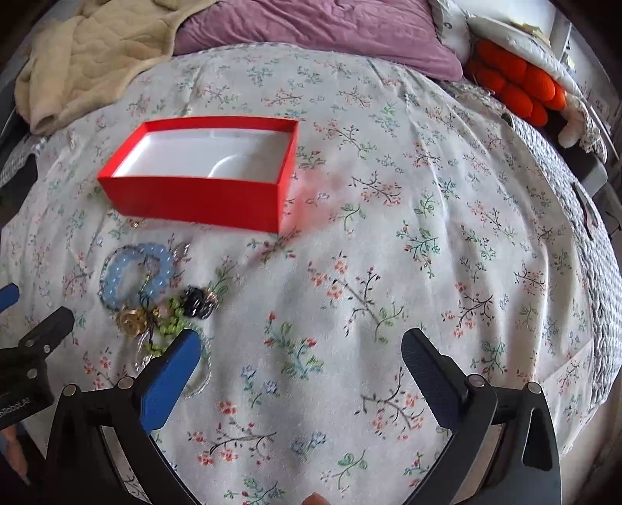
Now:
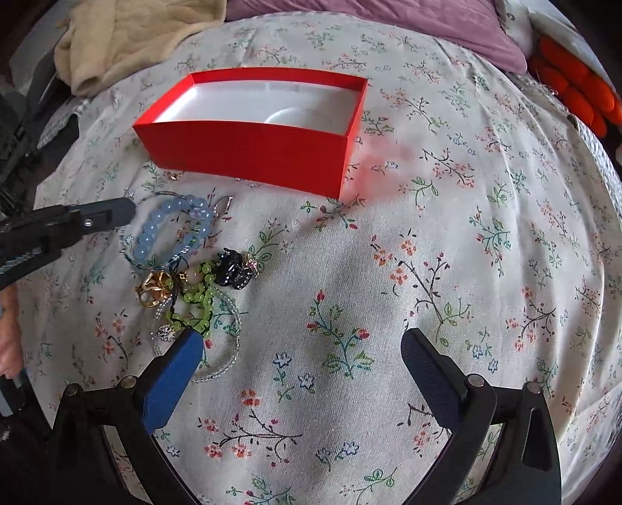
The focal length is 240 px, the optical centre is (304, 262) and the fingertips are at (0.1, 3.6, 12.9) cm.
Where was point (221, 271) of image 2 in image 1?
[188, 305]
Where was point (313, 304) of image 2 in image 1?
[267, 324]
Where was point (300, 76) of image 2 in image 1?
[240, 123]
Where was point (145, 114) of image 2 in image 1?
[105, 166]
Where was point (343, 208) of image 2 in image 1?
[282, 240]
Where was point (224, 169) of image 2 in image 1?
[180, 214]
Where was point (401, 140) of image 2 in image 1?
[332, 171]
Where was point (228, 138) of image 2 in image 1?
[181, 190]
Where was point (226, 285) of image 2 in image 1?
[193, 317]
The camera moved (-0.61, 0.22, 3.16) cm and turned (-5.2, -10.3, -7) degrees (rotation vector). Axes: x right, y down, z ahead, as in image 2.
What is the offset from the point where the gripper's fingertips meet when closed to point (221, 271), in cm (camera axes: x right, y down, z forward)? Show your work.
Match in image 1: (188, 305)
Lens distortion: too large to triangulate
Estimated depth ≈ 14.0 cm
Right of the camera ≈ -5.1 cm
Down from the camera ≈ 0.5 cm
Offset = (right, down, depth) − fingertips = (-5.1, 0.5, 14.0) − (0.1, 3.6, 12.9) = (-5.2, -3.1, 1.1) cm
Is that point where the fingertips would close? no
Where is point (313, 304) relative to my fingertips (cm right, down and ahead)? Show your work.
Match in image 1: (267, 324)
Lens distortion: small
Corrected for the turn = (267, 324) rotated by (5.2, 10.3, 7) degrees = (305, 298)
Disparity in x = 305 − 313 = -8 px, too small to triangulate
Estimated depth ≈ 14.0 cm
Right of the camera = (x − centre x) × depth ÷ focal length = (313 − 304) × 14.0 ÷ 240 = 0.5 cm
Down from the camera = (y − centre y) × depth ÷ focal length = (304 − 262) × 14.0 ÷ 240 = 2.5 cm
Offset = (right, down, depth) − fingertips = (0.5, 2.5, 14.0) − (0.1, 3.6, 12.9) = (0.4, -1.1, 1.1) cm
Is that point where the fingertips would close? maybe
